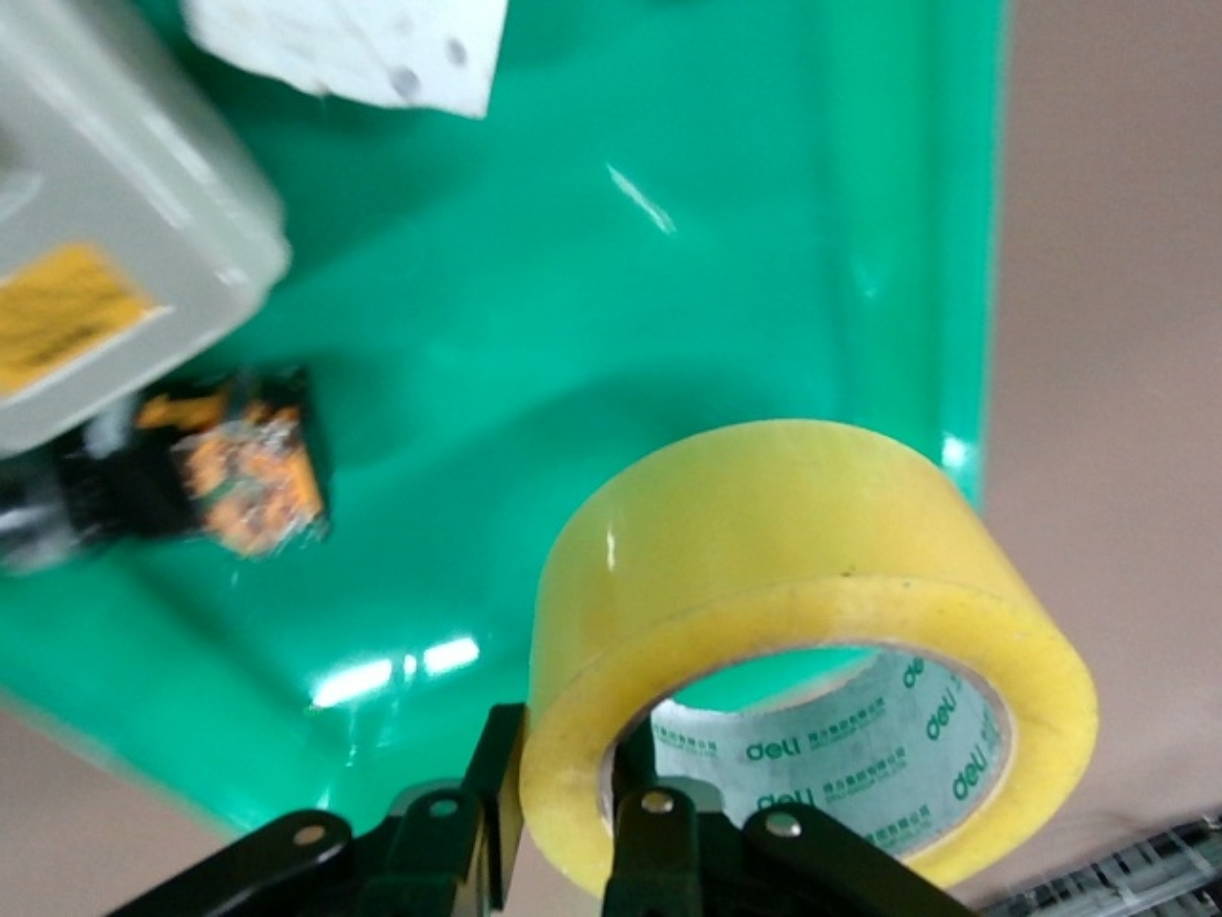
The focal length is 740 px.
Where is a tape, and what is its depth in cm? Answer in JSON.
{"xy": [778, 535], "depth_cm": 12.3}
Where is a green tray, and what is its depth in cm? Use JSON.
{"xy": [715, 214], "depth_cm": 18.4}
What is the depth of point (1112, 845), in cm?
61.9
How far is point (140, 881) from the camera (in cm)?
29.7
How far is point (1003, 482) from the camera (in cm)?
28.3
